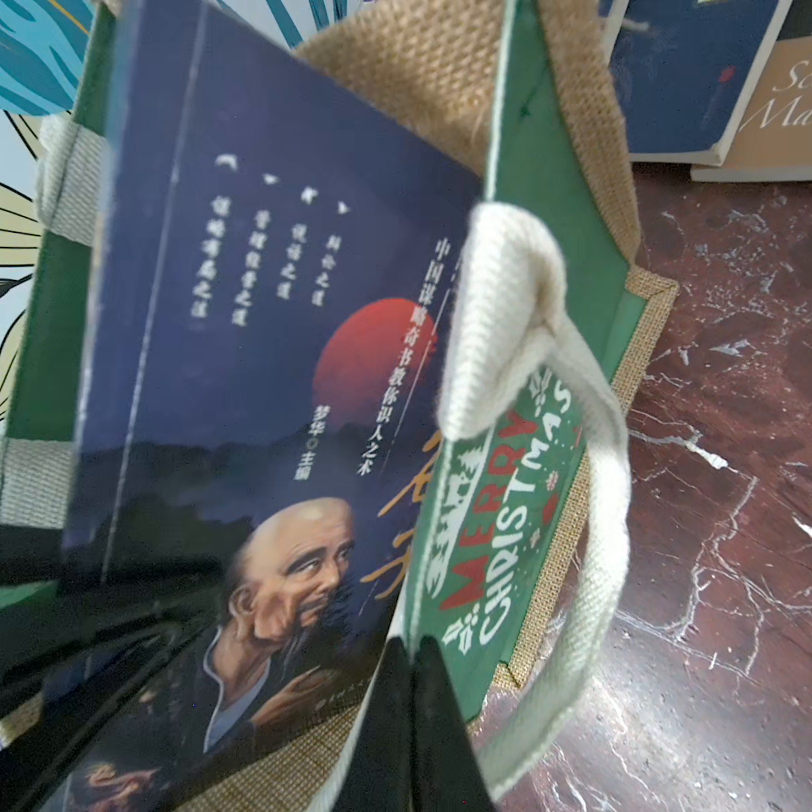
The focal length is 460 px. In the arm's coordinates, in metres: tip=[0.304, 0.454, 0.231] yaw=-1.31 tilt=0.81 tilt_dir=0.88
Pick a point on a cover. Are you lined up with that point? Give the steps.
Cover: at (286, 224)
Spot straight below the gripper: (594, 545)
Gap right in the image ≈ -0.016 m
Gap up in the image ≈ 0.083 m
Image right, in the arm's axes = (cos(yaw), sin(yaw)) = (cos(-1.31), sin(-1.31)) = (0.258, -0.966)
Image up, in the arm's axes = (-sin(yaw), cos(yaw)) = (0.966, 0.258)
Move = gap right × image right + gap up × image up = -0.016 × (0.258, -0.966) + 0.083 × (0.966, 0.258) = (0.076, 0.037) m
Goal = tip + move = (0.304, 0.454) + (0.076, 0.037) = (0.380, 0.491) m
Distance to move = √(0.076² + 0.037²) = 0.085 m
Lined up (within 0.02 m)? 0.085 ≥ 0.02, so no
